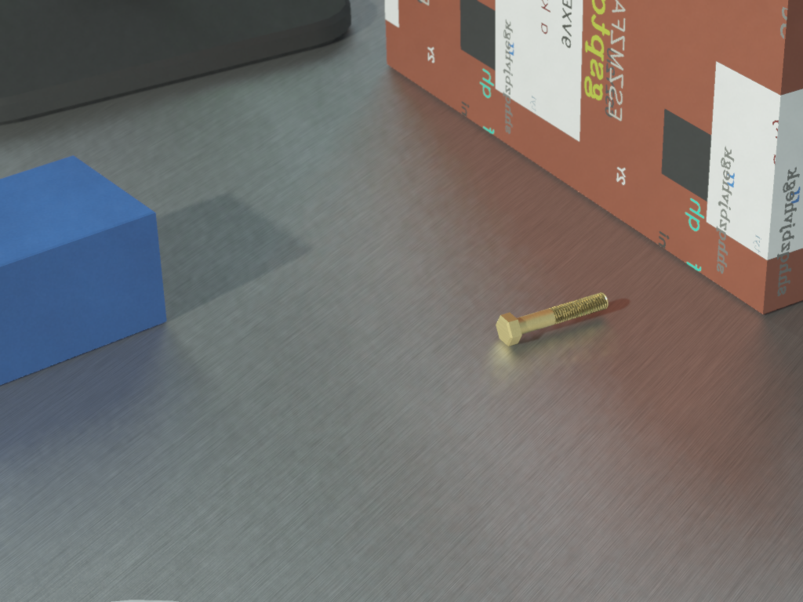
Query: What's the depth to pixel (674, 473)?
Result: Somewhere near 48.4 cm.
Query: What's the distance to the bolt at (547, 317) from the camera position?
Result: It's about 54.0 cm away.
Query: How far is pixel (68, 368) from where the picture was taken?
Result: Depth: 53.3 cm.
